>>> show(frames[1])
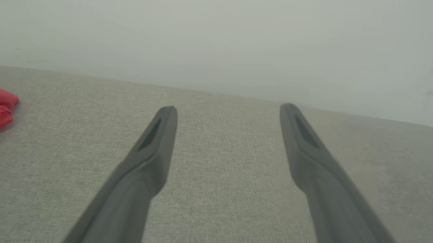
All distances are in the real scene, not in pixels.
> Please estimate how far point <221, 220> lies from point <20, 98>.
320 mm
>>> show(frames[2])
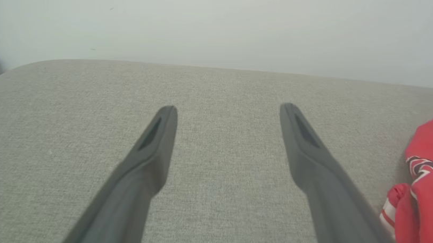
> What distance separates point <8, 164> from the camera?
268 mm
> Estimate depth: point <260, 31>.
628 mm
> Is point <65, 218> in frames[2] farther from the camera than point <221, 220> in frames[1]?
No
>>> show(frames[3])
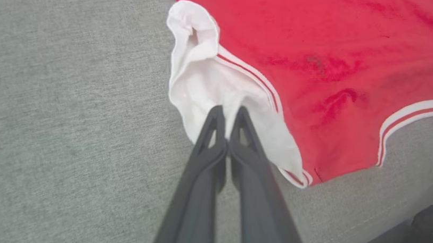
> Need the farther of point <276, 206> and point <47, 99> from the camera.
Point <47, 99>
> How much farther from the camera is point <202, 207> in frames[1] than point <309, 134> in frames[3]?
80 mm
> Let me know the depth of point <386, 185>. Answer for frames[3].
212 mm
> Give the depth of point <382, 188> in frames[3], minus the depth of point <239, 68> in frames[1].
-443 mm
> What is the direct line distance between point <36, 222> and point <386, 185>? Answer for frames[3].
255 mm
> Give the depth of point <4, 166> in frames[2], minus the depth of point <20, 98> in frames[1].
-107 mm
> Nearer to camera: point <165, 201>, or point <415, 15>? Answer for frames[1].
Point <165, 201>
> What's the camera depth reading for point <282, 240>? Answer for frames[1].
263 mm
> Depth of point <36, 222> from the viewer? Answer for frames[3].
170 mm
